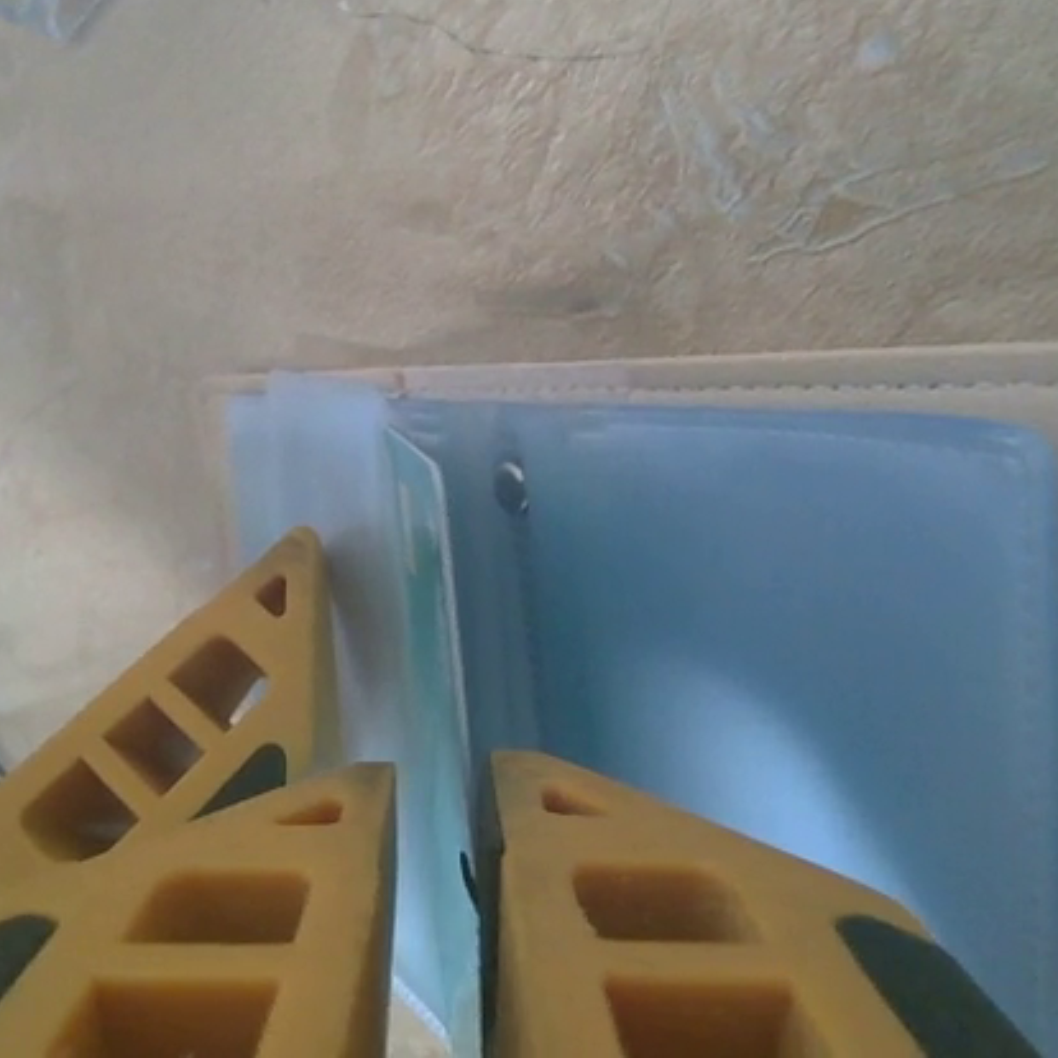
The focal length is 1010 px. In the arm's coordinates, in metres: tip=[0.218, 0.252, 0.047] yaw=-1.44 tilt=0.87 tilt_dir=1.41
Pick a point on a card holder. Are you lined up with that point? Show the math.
Card holder: pixel (778, 650)
Spot straight below the gripper: (656, 694)
Gap right in the picture ≈ 0.015 m
Gap up in the picture ≈ 0.011 m
Picture right, in the arm's axes = (cos(yaw), sin(yaw)) = (cos(-1.44), sin(-1.44)) = (0.130, -0.991)
Picture up, in the arm's axes = (-sin(yaw), cos(yaw)) = (0.991, 0.130)
Move = gap right × picture right + gap up × picture up = 0.015 × (0.130, -0.991) + 0.011 × (0.991, 0.130) = (0.013, -0.013) m
New position = tip + move = (0.218, 0.252) + (0.013, -0.013) = (0.231, 0.239) m
Length of the move = √(0.013² + (-0.013)²) = 0.018 m
Lined up (within 0.02 m)? 0.018 < 0.02, so yes
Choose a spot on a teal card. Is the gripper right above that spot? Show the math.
Teal card: pixel (425, 624)
Spot straight below the gripper: (656, 694)
Gap right in the picture ≈ -0.032 m
Gap up in the picture ≈ 0.000 m
Picture right, in the arm's axes = (cos(yaw), sin(yaw)) = (cos(-1.44), sin(-1.44)) = (0.130, -0.991)
Picture up, in the arm's axes = (-sin(yaw), cos(yaw)) = (0.991, 0.130)
Move = gap right × picture right + gap up × picture up = -0.032 × (0.130, -0.991) + 0.000 × (0.991, 0.130) = (-0.004, 0.032) m
New position = tip + move = (0.218, 0.252) + (-0.004, 0.032) = (0.214, 0.284) m
Length of the move = √((-0.004)² + 0.032²) = 0.032 m
Lined up (within 0.02 m)? 0.032 ≥ 0.02, so no
